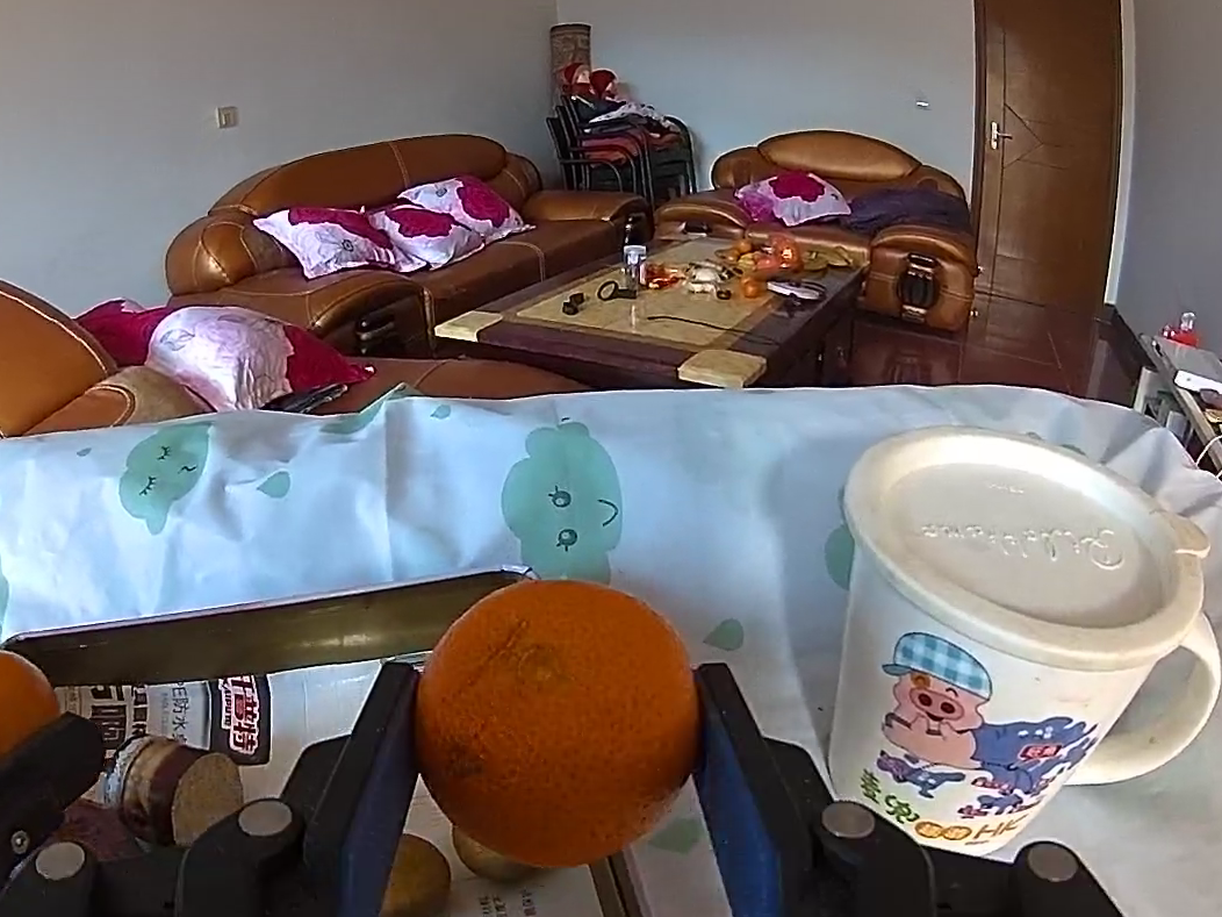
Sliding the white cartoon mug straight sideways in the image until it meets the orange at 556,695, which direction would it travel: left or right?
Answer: Left
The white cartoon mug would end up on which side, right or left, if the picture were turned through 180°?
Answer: Left
